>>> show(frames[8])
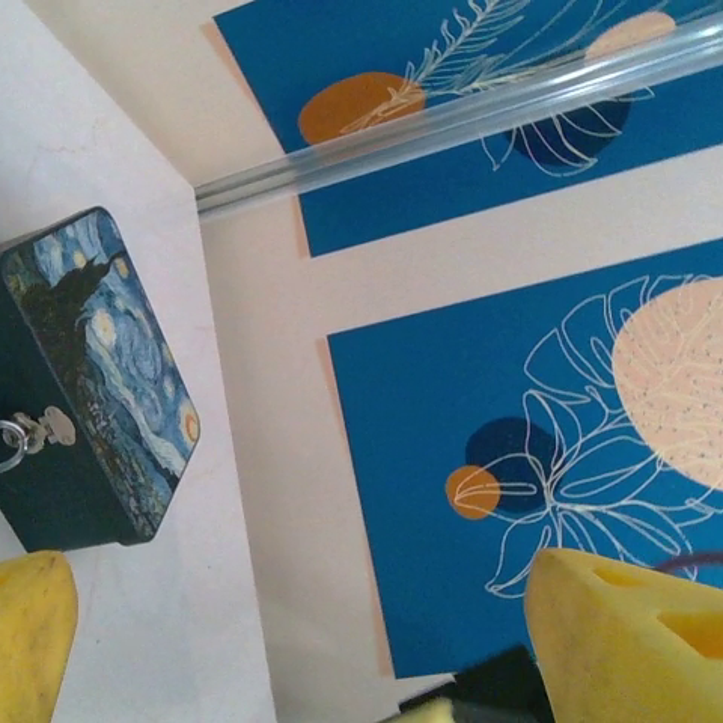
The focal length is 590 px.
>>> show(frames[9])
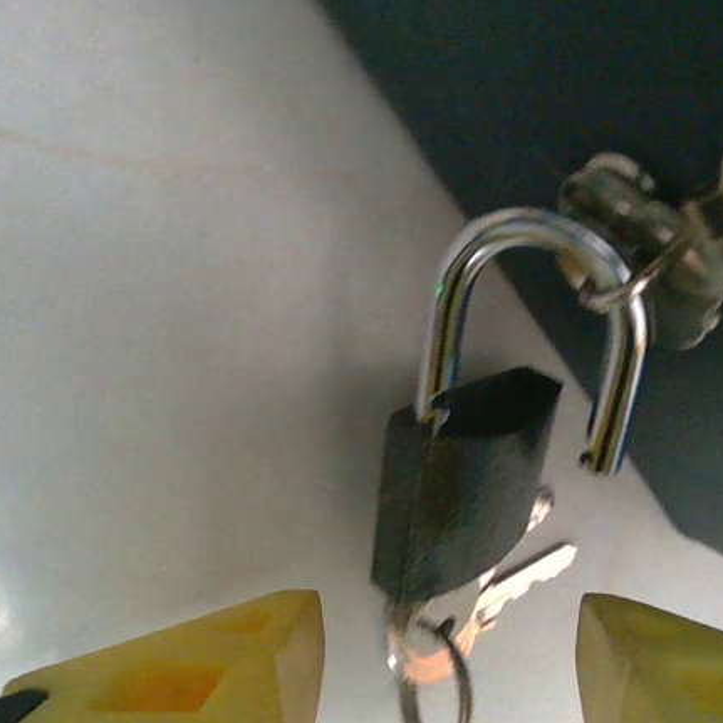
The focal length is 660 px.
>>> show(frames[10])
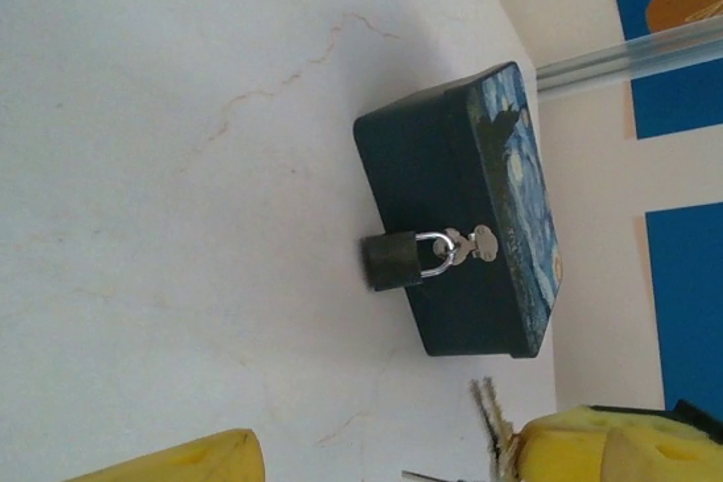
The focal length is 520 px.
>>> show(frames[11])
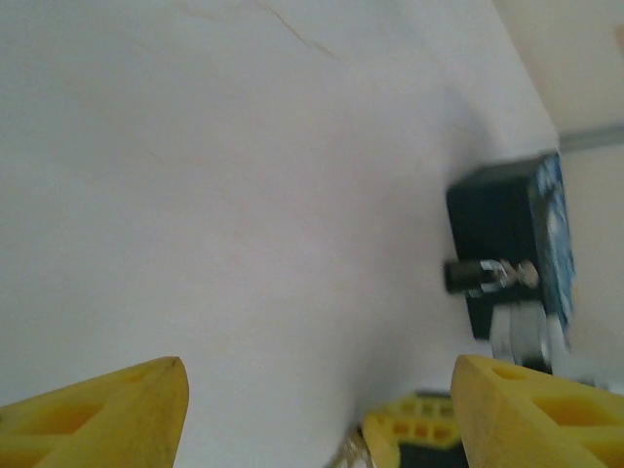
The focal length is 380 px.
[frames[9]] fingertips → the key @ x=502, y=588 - 0.03 meters
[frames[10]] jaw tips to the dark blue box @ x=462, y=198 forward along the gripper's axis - 0.21 meters
